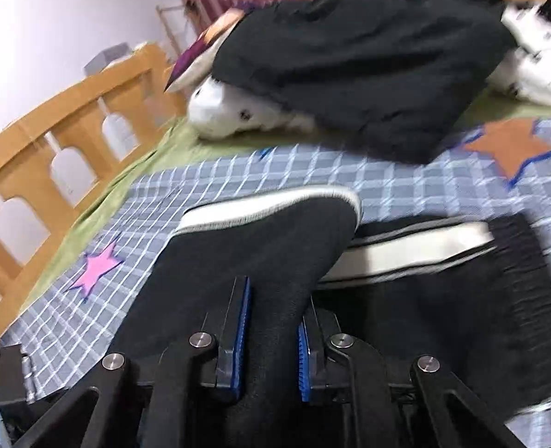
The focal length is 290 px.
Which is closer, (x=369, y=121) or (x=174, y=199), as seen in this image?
(x=369, y=121)

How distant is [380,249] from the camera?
0.802ft

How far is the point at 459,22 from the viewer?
27.3cm

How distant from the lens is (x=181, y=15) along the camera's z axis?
6.259 feet

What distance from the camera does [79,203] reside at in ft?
2.385

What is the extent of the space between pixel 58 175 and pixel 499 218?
3.239 feet

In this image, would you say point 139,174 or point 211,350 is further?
point 139,174

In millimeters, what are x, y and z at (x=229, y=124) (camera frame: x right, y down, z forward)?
(-105, -228, 618)

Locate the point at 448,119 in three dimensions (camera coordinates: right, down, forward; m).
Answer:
(0.241, -0.142, 0.323)

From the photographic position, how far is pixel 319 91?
16.11 inches

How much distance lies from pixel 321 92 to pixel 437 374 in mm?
426

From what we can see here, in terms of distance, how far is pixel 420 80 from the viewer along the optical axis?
0.321 m

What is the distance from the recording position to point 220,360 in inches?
2.89

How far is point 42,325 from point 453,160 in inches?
30.21

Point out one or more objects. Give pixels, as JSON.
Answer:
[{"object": "pants", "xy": [257, 268]}, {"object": "wooden headboard", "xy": [12, 175]}]

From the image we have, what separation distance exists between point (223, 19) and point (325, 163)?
1.706ft

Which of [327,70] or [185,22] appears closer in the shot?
[327,70]

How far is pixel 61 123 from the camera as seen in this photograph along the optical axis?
658mm
